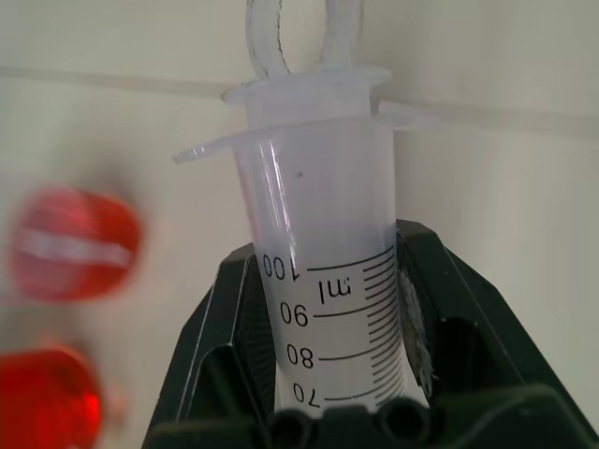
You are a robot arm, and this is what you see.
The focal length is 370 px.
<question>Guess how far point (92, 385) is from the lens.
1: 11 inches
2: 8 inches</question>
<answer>2</answer>
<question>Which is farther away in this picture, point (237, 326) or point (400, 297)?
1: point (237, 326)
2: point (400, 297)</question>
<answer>2</answer>
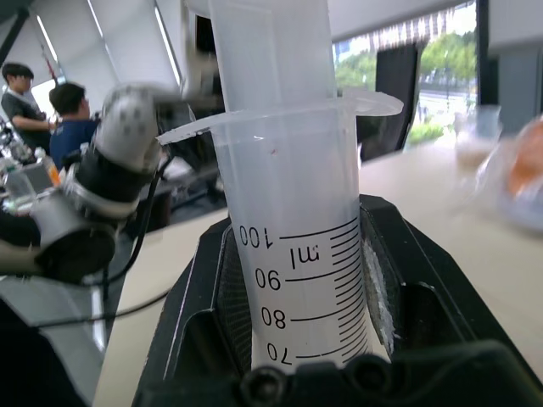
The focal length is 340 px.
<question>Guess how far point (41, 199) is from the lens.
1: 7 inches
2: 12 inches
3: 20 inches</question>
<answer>2</answer>
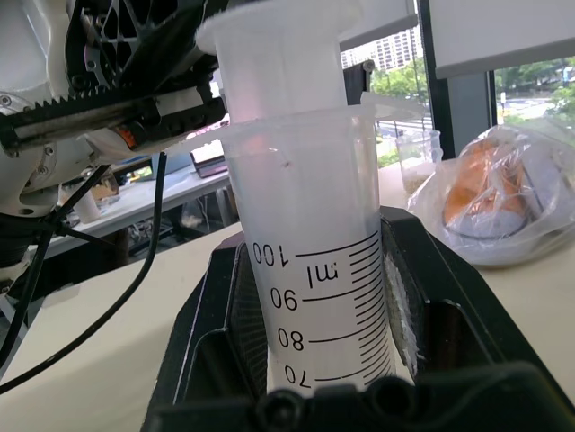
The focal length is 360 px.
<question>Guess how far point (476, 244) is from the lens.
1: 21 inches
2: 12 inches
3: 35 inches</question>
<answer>2</answer>
